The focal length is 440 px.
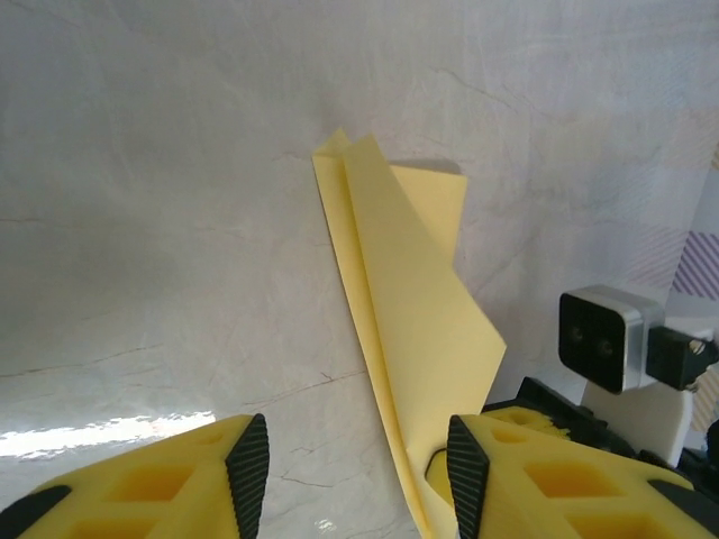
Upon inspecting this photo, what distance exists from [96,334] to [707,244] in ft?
2.329

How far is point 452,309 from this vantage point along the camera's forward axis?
0.518 feet

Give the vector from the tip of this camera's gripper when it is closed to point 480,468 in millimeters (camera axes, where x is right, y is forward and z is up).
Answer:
(20, -21, 3)

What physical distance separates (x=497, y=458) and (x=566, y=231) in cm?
25.8

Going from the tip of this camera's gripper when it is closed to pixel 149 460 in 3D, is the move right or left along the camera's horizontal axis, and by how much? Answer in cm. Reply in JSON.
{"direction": "left", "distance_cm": 3.3}

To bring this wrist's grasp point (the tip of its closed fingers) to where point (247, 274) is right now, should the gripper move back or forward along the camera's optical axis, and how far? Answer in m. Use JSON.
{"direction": "forward", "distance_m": 0.040}

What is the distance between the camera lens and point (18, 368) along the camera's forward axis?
9.8 centimetres

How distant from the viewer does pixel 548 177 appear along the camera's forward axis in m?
0.254

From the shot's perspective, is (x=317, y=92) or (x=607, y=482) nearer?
(x=607, y=482)

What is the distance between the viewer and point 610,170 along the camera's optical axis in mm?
318

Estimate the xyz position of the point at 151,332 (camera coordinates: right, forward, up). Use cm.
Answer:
(-5.4, 11.7, -1.6)

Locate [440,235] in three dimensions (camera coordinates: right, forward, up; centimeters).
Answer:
(3.8, 19.4, 1.6)

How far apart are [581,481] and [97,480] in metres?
0.073

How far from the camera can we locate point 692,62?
39.6cm

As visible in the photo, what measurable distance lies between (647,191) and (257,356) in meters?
0.404

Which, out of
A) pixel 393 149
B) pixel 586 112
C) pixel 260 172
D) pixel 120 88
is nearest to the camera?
pixel 120 88

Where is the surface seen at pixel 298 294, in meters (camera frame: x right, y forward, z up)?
(-0.018, 0.148, -0.008)

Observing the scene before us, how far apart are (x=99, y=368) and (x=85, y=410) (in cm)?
1.1

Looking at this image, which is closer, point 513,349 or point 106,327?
point 106,327

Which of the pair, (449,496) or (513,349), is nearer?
(449,496)

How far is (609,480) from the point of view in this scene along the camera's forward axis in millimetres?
62

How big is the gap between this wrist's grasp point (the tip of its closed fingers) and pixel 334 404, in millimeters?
83

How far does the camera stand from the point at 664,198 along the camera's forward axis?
17.41 inches

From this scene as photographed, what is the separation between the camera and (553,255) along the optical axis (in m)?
0.285

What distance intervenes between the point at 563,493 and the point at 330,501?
0.140 m

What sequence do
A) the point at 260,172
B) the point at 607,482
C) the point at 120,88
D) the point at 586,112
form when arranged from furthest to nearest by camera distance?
1. the point at 586,112
2. the point at 260,172
3. the point at 120,88
4. the point at 607,482

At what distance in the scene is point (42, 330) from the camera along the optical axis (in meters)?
0.099
